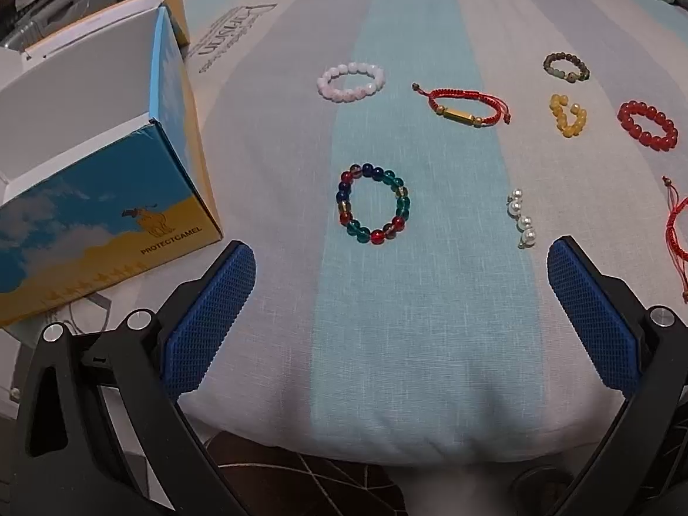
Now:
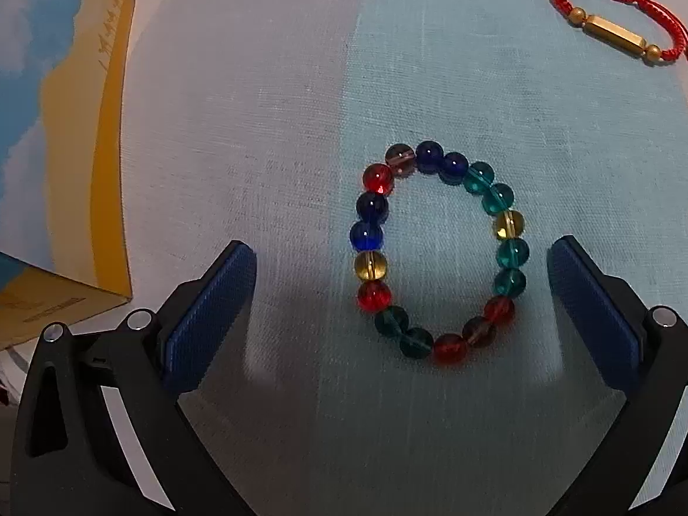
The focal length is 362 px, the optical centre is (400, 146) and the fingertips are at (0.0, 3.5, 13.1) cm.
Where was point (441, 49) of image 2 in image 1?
[374, 127]
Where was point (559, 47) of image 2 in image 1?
[430, 123]
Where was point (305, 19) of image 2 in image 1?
[310, 117]
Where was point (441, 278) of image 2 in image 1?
[373, 212]
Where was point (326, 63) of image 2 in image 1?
[323, 136]
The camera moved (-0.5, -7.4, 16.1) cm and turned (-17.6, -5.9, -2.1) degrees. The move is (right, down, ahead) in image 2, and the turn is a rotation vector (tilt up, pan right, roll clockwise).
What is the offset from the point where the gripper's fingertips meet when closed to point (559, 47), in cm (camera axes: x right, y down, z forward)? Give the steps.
Same point in image 1: (430, 123)
Lens distortion: too large to triangulate
Depth ≈ 13.7 cm
Right of the camera ≈ 6.6 cm
Down from the camera ≈ -4.1 cm
From the fingertips = (right, down, depth) − fingertips = (6.6, -4.1, 13.7) − (0.0, 3.5, 13.1) = (6.6, -7.6, 0.6) cm
Between the fingers? no
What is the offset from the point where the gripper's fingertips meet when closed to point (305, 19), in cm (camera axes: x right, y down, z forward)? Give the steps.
Same point in image 1: (310, 117)
Lens distortion: small
Corrected for the turn = (310, 117) rotated by (17.6, 5.9, 2.1) degrees = (347, -3)
Parallax in x = 347 − 305 = 42 px
Pixels from centre = 347 − 400 = -53 px
Depth = (focal length × move right − pixels from centre × move ahead) / parallax = (362 × (-0.5) − (-53) × 16.1) / 42 = (-181 − (-853.3)) / 42 = 672.3 / 42 = 16.0 cm
Right of the camera ≈ -4.5 cm
Down from the camera ≈ -6.0 cm
From the fingertips = (right, down, depth) − fingertips = (-4.5, -6.0, 16.0) − (0.0, 3.5, 13.1) = (-4.5, -9.5, 2.9) cm
Between the fingers? no
